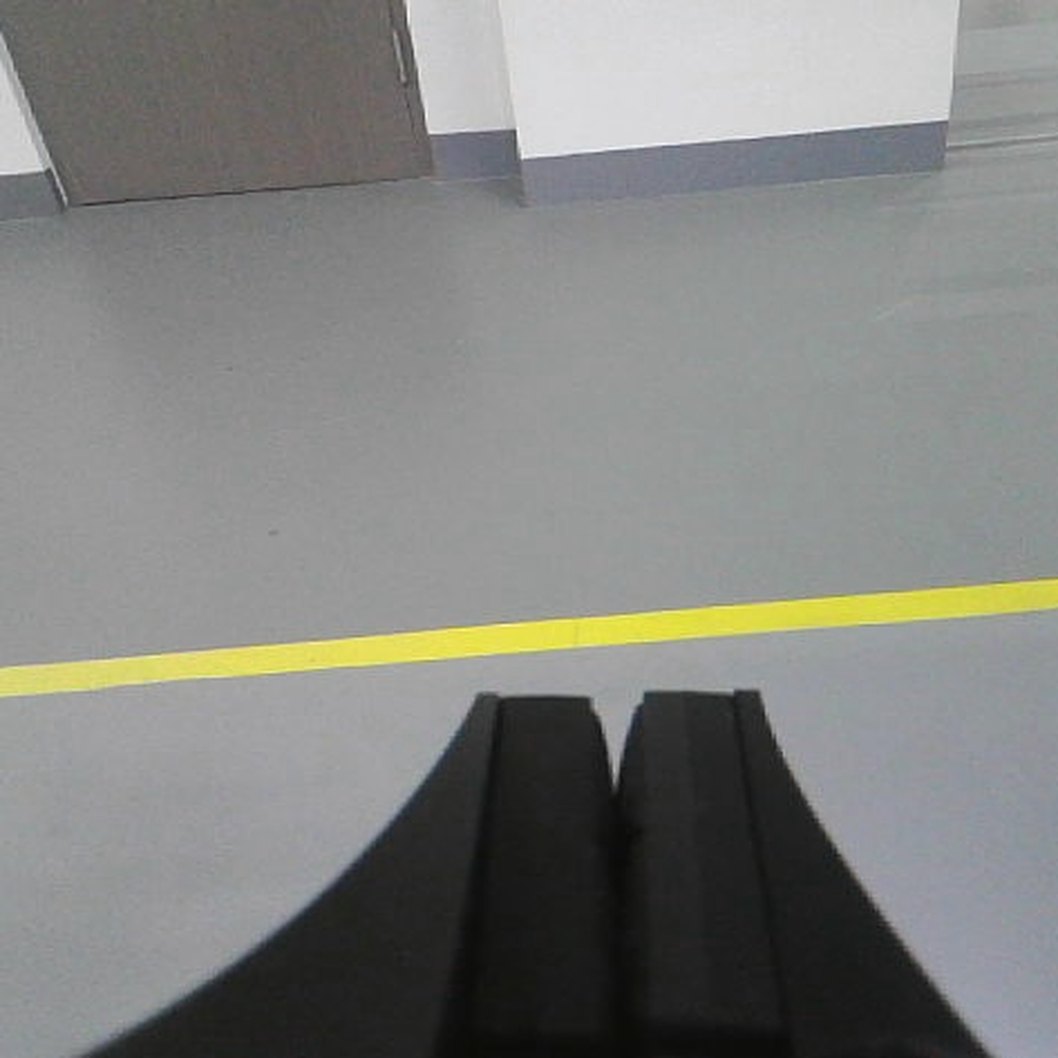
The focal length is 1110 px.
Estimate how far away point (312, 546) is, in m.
1.670
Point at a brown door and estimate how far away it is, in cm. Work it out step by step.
Location: (222, 92)
Opposite edges: (30, 102), (421, 102)
Size in the image = 421 - 30 = 391 px
Real size ≈ 98.4 cm
Depth = focal length · real size / size in the image = 1110 · 98.4 / 391 = 279.3 cm
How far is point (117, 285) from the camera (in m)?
2.563
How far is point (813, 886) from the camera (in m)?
0.097
